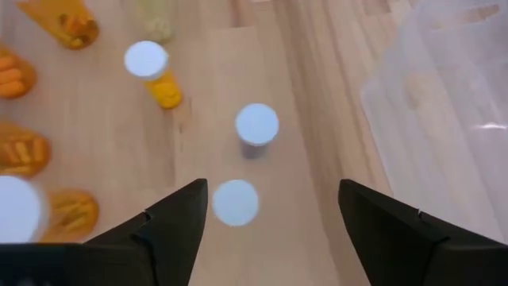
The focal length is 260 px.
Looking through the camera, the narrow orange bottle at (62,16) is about 8 inches away.
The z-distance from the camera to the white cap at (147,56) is 7 inches.
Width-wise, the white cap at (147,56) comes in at 1 inch.
